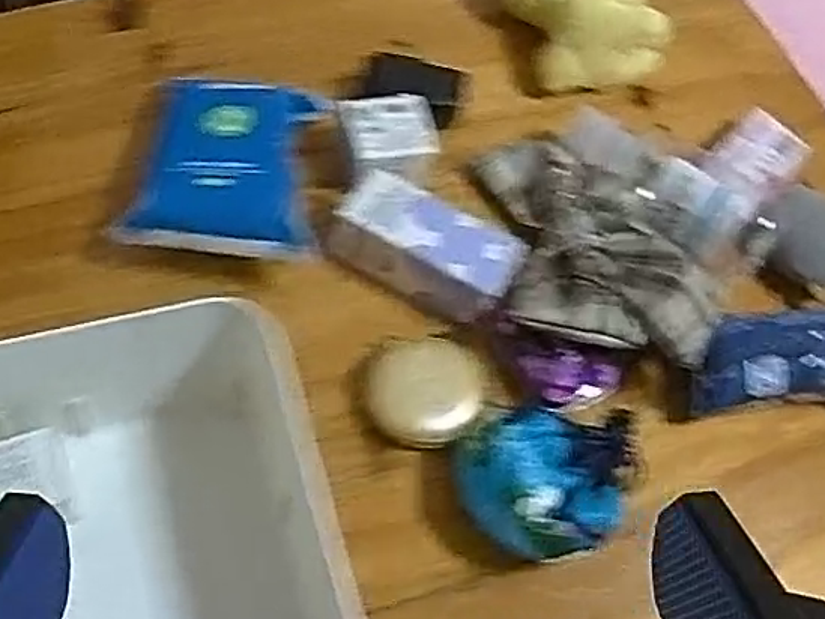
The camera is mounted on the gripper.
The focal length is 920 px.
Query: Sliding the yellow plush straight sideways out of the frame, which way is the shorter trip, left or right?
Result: Right.
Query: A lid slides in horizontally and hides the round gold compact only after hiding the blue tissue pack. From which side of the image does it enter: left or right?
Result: Left.
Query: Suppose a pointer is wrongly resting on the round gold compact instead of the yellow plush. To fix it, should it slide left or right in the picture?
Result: Right.
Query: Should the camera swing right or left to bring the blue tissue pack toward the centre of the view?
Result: Left.
